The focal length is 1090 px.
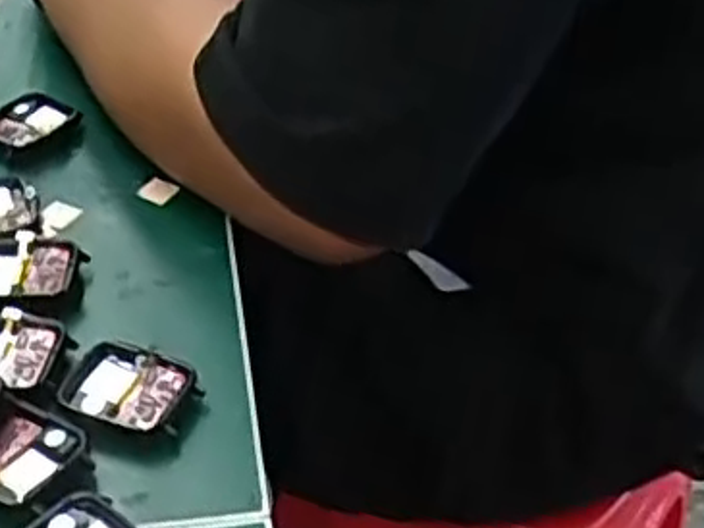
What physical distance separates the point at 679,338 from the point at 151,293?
1.055ft

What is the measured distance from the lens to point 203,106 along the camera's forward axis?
1.398 feet

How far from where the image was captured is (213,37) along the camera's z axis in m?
0.42

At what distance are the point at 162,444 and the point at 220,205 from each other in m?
0.13

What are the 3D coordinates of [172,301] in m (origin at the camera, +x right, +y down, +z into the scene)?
(-0.072, 0.015, 0.435)

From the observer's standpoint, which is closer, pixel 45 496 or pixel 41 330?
pixel 45 496

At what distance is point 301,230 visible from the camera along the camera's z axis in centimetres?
43.6

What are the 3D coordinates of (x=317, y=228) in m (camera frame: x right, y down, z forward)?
(-0.014, -0.014, 0.432)

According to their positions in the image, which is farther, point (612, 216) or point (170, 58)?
point (612, 216)

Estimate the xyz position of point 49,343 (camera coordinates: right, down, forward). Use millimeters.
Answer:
(-113, 30, 402)

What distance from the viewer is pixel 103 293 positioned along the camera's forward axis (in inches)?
17.42

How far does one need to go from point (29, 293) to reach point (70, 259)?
0.086ft

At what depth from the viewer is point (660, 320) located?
2.032 feet

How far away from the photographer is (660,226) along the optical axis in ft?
1.95

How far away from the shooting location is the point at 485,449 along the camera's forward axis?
2.101 feet

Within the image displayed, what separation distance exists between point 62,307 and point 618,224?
1.028 feet

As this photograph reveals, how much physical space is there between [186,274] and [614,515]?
42.6 cm

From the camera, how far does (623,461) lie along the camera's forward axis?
662 millimetres

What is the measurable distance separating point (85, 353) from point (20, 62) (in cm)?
25.6

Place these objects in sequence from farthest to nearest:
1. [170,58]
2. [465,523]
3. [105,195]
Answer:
1. [465,523]
2. [105,195]
3. [170,58]

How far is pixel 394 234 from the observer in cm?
47.2

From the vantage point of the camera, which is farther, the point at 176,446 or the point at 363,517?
the point at 363,517

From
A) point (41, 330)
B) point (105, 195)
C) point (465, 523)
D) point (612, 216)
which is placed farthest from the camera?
point (465, 523)
